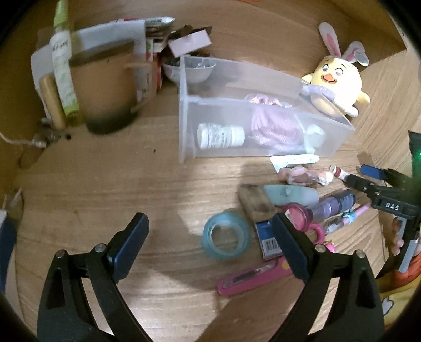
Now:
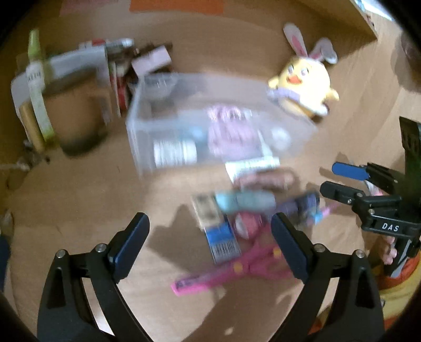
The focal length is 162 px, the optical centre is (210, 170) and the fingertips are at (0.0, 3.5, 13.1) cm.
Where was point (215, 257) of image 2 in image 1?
[265, 252]
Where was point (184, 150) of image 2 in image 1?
[232, 134]
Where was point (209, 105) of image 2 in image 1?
[249, 93]
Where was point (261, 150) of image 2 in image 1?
[304, 146]
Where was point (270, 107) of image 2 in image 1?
[306, 103]
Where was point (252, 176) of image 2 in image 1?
[299, 169]
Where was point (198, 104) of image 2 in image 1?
[236, 92]
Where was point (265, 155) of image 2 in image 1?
[308, 151]
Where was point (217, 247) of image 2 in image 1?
[267, 242]
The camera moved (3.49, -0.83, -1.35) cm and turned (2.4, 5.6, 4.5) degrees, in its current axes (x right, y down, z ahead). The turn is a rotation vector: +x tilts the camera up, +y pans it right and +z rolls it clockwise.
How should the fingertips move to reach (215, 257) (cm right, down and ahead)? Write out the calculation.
Same point in image 1: (265, 252)
Lens distortion: too large to triangulate
Depth by eye: about 13.3 cm
Right of the camera: about 0.5 cm
Down from the camera: about 8.0 cm
Offset = (right, down, depth) - fingertips = (0.5, 8.0, 13.3) - (0.0, 3.5, 13.1) = (0.5, 4.5, 0.2) cm
Would the fingertips close on that exact spot? no
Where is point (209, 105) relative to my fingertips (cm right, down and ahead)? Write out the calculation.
Same point in image 1: (249, 93)
Lens distortion: too large to triangulate
Depth by eye: about 30.7 cm
Right of the camera: about -0.1 cm
Down from the camera: about -13.1 cm
Offset = (right, down, depth) - fingertips = (-0.1, -13.1, 30.7) - (0.0, 3.5, 13.1) = (-0.1, -16.6, 17.6) cm
Would the fingertips close on that exact spot? no
